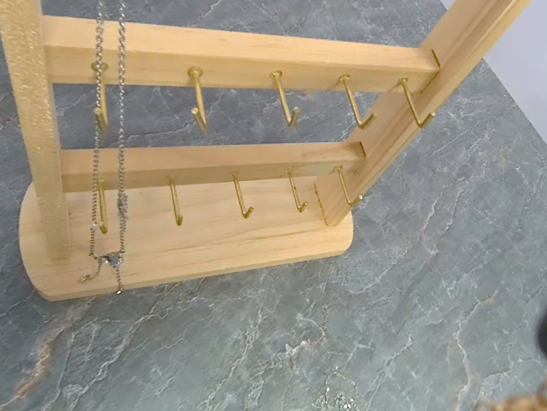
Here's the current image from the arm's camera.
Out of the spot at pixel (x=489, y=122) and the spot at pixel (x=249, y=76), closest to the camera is the spot at pixel (x=249, y=76).
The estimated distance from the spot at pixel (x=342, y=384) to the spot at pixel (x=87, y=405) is 17.7 cm.
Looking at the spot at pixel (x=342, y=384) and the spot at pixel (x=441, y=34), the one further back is the spot at pixel (x=342, y=384).
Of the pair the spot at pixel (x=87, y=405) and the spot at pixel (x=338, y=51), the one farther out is the spot at pixel (x=87, y=405).
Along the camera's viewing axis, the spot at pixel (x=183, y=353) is 32.2 cm out.
